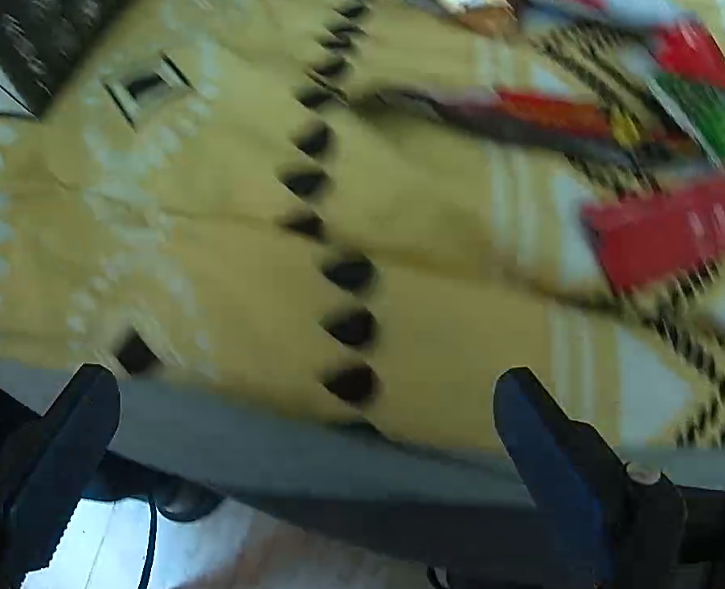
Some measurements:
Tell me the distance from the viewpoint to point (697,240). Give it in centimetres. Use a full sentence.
The z-distance from the camera to point (697,240) is 14.3 cm.
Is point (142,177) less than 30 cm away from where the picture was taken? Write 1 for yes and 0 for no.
1
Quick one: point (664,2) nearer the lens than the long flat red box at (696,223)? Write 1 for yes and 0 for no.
0
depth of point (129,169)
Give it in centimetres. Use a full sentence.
Point (129,169) lies at roughly 18.6 cm from the camera.
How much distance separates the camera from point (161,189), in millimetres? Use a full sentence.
Point (161,189) has a depth from the camera of 183 mm.
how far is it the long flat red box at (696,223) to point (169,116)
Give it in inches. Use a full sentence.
Point (169,116) lies at a distance from the long flat red box at (696,223) of about 8.3 in.
